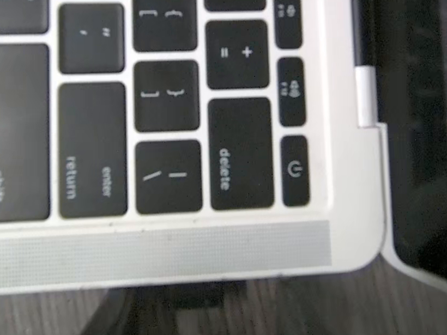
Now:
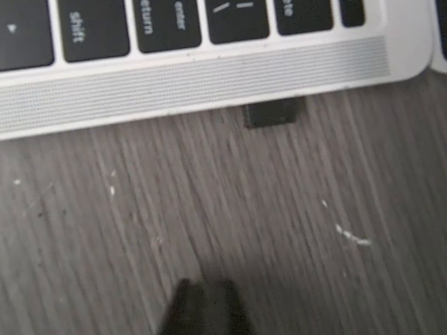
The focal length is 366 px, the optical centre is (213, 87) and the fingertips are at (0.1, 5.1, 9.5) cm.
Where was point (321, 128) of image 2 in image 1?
[257, 300]
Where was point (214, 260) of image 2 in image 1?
out of view
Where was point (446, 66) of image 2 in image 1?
[395, 260]
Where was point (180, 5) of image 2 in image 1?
[108, 171]
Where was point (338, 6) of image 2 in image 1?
[280, 182]
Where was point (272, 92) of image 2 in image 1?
[198, 273]
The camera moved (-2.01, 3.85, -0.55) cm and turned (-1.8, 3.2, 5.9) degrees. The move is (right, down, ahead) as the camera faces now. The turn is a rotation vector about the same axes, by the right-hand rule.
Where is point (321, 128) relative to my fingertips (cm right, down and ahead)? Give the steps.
Same point in image 1: (257, 300)
Lens distortion: small
Without the rotation = (257, 300) rotated by (1.8, -3.2, -5.9) degrees = (256, 279)
Disparity in y = 279 - 128 = 151 px
Pixels from centre = 279 - 87 = 192 px
Depth = (focal length * move down - pixels from centre * move ahead) / disparity = (366 * 3.85 - 192 * (-0.55)) / 151 = (1409.1 - (-105.6)) / 151 = 1514.7 / 151 = 10.0 cm
Right of the camera = (x - centre x) * depth / focal length = (321 - 213) * 10.0 / 366 = 3.0 cm
Down from the camera = (y - centre y) * depth / focal length = (128 - 87) * 10.0 / 366 = 1.1 cm
From the fingertips = (right, down, depth) - fingertips = (3.0, 1.1, 10.0) - (0.1, 5.1, 9.5) = (2.9, -4.0, 0.5) cm
Would closing now pinch that exact spot? no
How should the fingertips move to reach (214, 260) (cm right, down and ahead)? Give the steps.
Same point in image 1: out of view, so can't triangulate
Estimated depth ~ 10.2 cm
Right of the camera ~ 0.0 cm
Down from the camera ~ 4.5 cm
From the fingertips = (right, down, depth) - fingertips = (0.0, 4.5, 10.2) - (0.1, 5.1, 9.5) = (-0.1, -0.6, 0.7) cm
Would closing now pinch that exact spot? maybe
